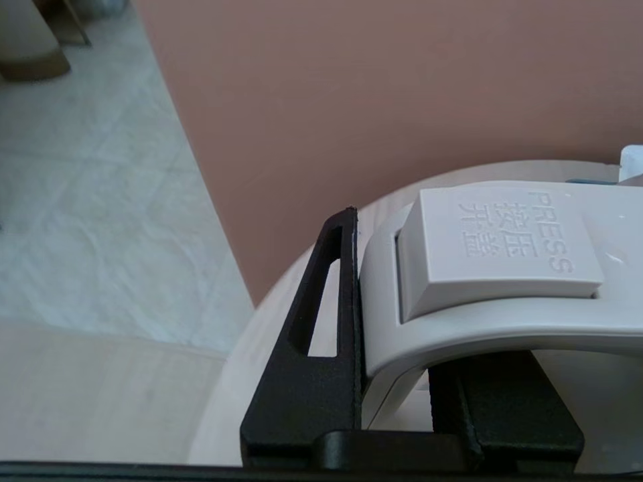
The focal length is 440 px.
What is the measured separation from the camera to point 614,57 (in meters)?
0.360

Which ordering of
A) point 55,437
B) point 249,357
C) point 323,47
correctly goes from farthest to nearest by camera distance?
point 55,437 > point 323,47 > point 249,357

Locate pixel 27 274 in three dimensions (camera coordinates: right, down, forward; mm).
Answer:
(-861, 98, 1340)

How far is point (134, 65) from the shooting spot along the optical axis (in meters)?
1.949

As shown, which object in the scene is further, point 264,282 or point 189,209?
point 189,209

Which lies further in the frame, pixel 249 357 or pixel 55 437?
pixel 55 437

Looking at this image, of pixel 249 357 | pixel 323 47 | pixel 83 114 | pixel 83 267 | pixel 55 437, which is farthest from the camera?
pixel 83 114

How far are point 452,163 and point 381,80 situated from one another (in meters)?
0.131

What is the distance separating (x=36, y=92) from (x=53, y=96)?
0.083m

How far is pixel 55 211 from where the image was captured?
1.473 meters

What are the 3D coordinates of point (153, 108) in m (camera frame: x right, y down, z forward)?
(-0.656, -0.522, 1.770)

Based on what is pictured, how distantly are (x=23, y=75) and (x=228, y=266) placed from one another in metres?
1.297

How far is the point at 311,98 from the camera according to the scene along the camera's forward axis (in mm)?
472

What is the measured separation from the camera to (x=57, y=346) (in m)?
1.199

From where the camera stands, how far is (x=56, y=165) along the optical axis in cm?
159.9

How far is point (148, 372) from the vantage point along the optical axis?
113.9cm

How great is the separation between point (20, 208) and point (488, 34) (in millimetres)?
1587

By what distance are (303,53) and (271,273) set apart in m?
0.431

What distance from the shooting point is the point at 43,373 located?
1.159m

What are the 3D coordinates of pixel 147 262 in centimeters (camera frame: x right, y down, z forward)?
(-51.2, 6.5, 133.3)

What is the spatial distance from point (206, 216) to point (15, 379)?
656 mm

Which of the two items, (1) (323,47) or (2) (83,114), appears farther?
(2) (83,114)

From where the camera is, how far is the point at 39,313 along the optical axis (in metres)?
1.260
